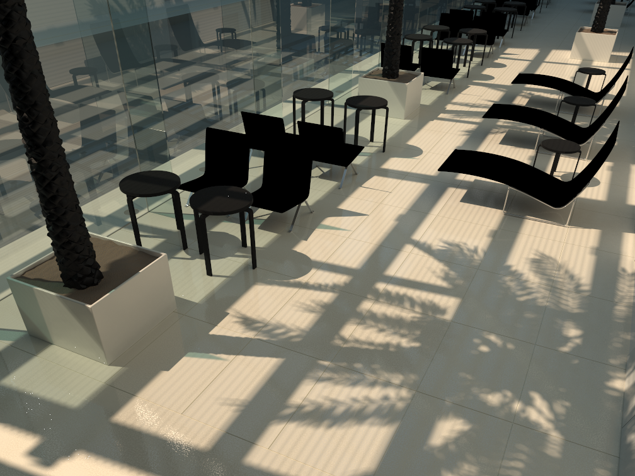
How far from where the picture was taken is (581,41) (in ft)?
52.4

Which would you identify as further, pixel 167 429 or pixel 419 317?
pixel 419 317

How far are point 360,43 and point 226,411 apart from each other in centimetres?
1039

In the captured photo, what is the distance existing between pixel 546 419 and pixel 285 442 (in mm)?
2145

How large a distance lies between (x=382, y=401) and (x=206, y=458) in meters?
1.52

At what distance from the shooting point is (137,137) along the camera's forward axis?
7100mm

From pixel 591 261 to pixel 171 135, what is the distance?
18.3ft

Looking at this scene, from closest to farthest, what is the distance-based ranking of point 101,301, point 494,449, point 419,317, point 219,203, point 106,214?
1. point 494,449
2. point 101,301
3. point 419,317
4. point 219,203
5. point 106,214

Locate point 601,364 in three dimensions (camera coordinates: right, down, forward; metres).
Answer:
(2.62, 1.15, 4.93)

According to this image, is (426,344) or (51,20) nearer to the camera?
(426,344)

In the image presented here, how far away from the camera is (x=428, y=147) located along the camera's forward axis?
9921 millimetres

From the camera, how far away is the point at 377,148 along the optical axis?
9.83 meters

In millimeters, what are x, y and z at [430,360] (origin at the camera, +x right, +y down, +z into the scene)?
(1044, 1118, 4949)

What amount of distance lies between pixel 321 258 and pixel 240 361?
2.01 m

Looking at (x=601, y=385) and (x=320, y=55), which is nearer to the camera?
(x=601, y=385)

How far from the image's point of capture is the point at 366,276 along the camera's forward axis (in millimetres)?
6214

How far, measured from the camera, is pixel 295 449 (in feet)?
13.1

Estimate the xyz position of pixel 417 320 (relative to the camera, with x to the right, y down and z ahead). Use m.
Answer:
(1.02, 0.82, 5.50)

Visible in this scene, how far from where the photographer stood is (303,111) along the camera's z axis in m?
9.64

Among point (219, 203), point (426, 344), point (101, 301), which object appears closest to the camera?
point (101, 301)

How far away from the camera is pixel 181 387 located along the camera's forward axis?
459 cm

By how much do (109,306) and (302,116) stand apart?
5.80m

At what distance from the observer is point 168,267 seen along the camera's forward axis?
538cm
